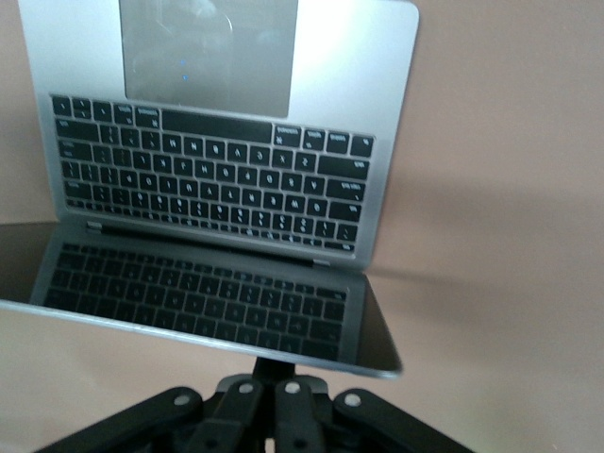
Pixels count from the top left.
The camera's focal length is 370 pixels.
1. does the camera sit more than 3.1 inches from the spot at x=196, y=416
Yes
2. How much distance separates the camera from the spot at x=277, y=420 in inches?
3.8 inches
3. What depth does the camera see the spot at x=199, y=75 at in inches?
11.3 inches
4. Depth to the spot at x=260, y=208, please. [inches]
12.6 inches
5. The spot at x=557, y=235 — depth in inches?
11.8 inches
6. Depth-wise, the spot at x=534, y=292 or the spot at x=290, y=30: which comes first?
The spot at x=290, y=30
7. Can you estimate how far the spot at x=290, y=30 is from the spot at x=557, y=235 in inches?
10.6 inches
